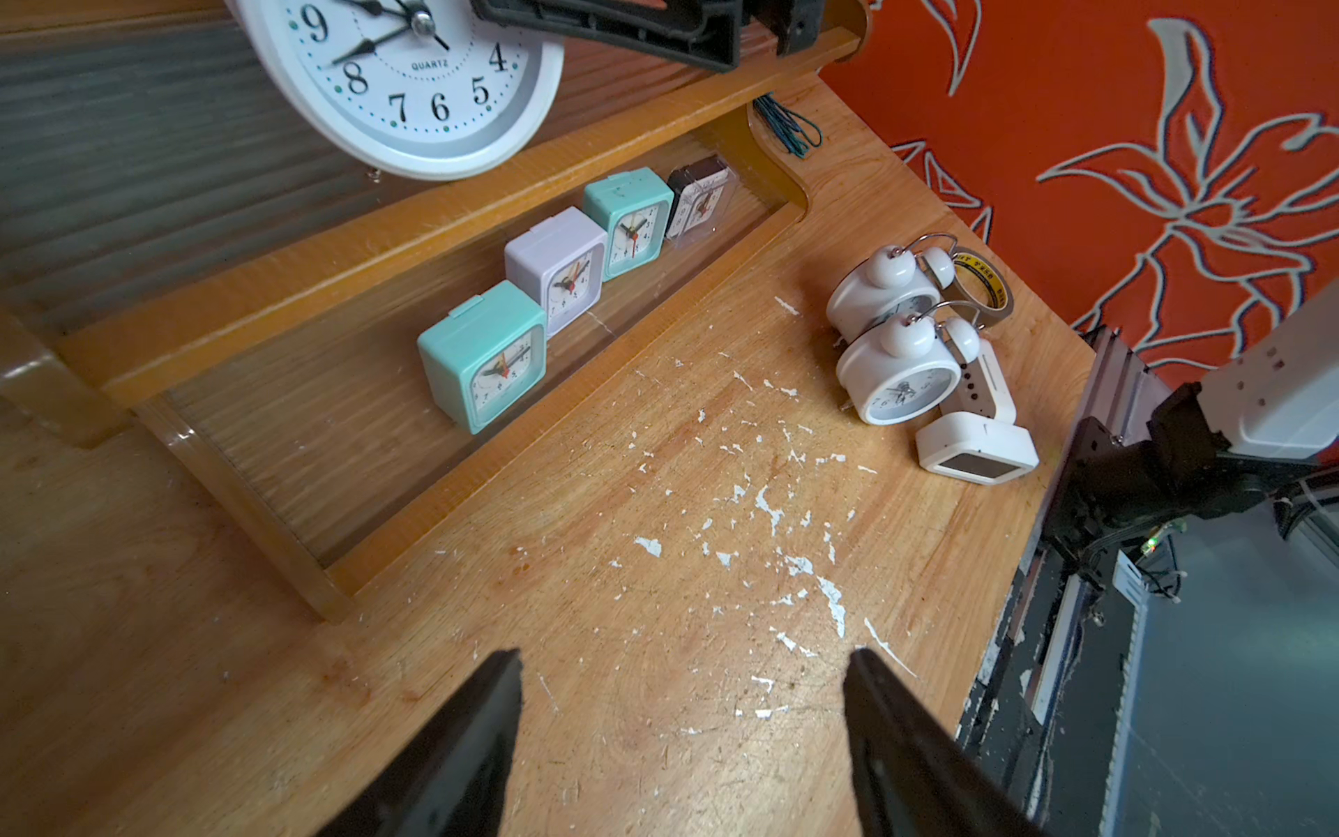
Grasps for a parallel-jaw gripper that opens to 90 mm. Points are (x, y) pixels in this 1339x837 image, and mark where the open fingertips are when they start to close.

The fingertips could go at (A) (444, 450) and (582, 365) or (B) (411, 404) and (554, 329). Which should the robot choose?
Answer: B

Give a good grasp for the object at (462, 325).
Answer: [[439, 303], [538, 411]]

